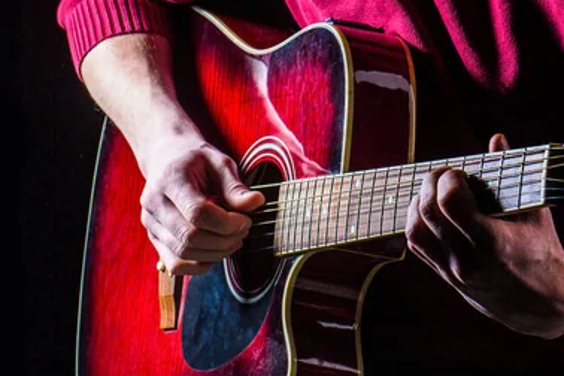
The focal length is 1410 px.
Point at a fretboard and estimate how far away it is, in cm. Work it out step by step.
Position in the image: (394, 193)
Edge pixels: (278, 223), (546, 166)
Span in the image = sqrt((546 - 278)^2 + (223 - 166)^2) = 274 px
True span: about 22.6 cm
Distance = focal length * true span / span in the image = 1410 * 22.6 / 274 = 116.3 cm
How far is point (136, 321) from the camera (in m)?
1.452
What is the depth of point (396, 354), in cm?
129.1
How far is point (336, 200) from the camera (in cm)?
118.5
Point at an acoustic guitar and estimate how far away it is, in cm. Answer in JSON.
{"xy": [333, 223], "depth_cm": 118.7}
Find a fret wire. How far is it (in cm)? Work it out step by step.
Position in the image: (296, 215)
Edge pixels: (296, 248), (297, 182)
Span in the image = sqrt((297 - 296)^2 + (248 - 182)^2) = 66 px
True span: about 5.7 cm
Distance = focal length * true span / span in the image = 1410 * 5.7 / 66 = 121.8 cm
